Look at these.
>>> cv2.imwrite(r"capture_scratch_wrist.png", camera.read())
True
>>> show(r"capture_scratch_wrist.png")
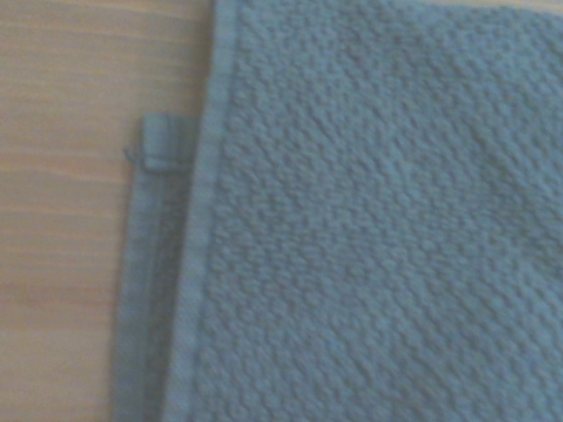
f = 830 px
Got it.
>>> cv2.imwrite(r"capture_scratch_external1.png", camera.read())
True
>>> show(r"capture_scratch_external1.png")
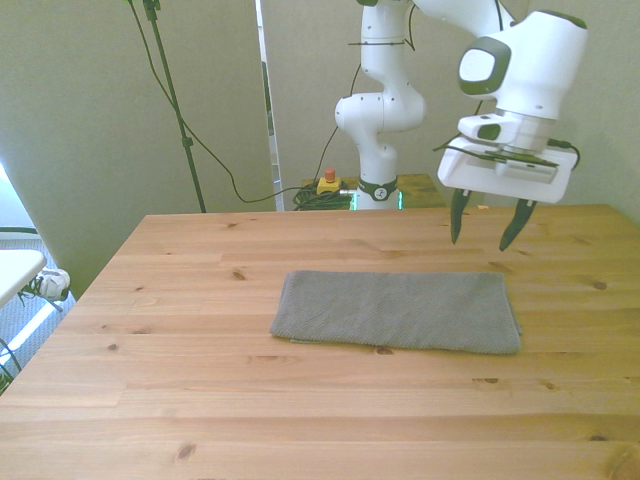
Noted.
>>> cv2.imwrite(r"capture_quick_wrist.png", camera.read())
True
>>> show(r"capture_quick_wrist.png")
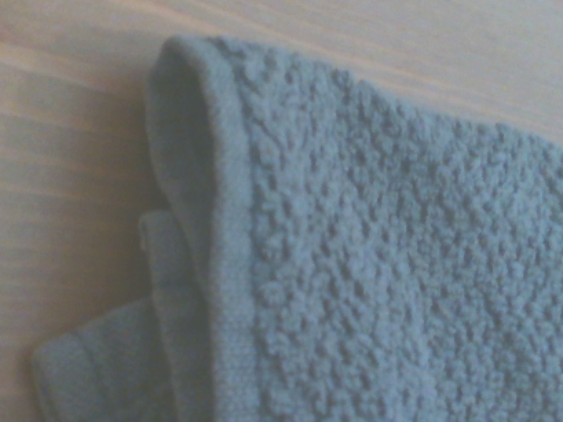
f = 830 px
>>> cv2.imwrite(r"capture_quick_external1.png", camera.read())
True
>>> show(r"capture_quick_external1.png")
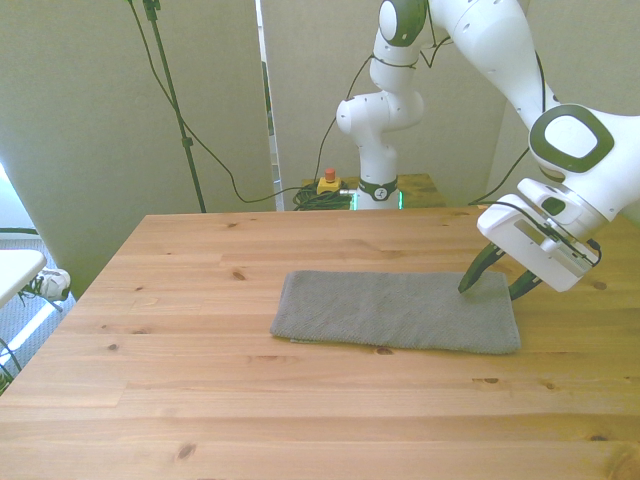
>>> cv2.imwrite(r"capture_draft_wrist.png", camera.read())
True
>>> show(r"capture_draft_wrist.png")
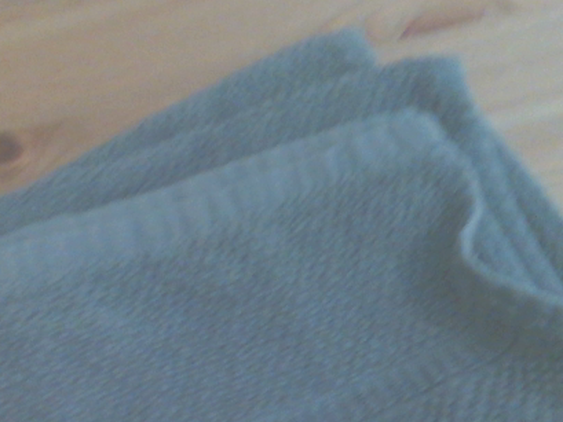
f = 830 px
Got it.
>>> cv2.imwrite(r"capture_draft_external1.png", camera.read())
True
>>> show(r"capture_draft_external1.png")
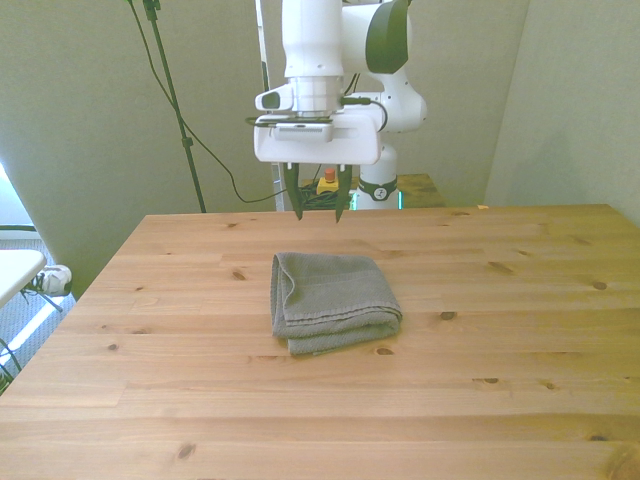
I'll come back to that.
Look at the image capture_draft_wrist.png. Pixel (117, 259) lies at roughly twenty-nine centimetres from the camera.
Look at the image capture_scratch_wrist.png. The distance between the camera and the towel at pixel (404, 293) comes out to twenty-two centimetres.
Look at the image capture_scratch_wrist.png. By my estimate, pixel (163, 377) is twenty-two centimetres from the camera.
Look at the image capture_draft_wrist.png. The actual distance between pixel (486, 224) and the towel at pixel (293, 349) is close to eight centimetres.
